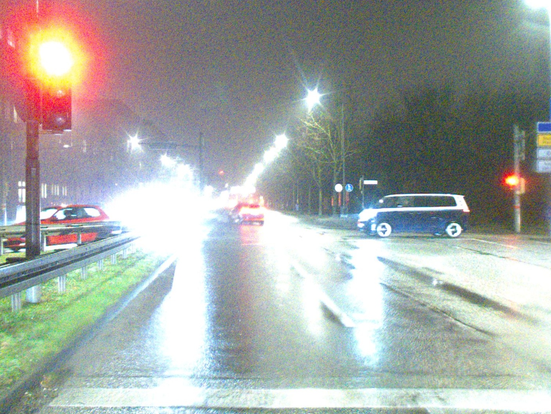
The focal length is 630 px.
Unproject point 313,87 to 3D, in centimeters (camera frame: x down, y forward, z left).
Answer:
(-1063, 5894, -351)

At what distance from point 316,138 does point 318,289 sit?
44664mm

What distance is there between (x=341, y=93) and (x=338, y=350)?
50.8 metres

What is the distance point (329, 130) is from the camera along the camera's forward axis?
58661 millimetres

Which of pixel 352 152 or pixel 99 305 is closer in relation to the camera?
pixel 99 305

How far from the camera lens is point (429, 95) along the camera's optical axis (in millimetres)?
70482

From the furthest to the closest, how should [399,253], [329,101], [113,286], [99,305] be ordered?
1. [329,101]
2. [399,253]
3. [113,286]
4. [99,305]

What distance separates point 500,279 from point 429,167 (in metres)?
52.6

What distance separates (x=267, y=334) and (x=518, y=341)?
2941mm

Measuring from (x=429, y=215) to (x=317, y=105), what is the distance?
99.4 ft

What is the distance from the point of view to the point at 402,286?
12.2 m

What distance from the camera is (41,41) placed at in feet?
28.1

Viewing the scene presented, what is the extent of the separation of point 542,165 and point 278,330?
21.7 meters

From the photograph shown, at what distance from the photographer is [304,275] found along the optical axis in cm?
1412

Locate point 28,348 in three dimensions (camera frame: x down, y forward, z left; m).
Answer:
(1.26, 5.85, 2.31)

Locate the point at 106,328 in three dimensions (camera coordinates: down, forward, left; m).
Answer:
(1.45, 7.84, 2.11)

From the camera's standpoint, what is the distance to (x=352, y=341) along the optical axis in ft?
24.3

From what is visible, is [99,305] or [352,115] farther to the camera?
[352,115]

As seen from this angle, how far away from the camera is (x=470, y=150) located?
5456 cm

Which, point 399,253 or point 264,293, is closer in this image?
point 264,293

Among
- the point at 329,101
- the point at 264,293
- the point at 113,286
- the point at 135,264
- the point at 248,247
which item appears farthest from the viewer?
the point at 329,101

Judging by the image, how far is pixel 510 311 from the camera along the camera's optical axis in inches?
370

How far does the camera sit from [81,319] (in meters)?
7.39
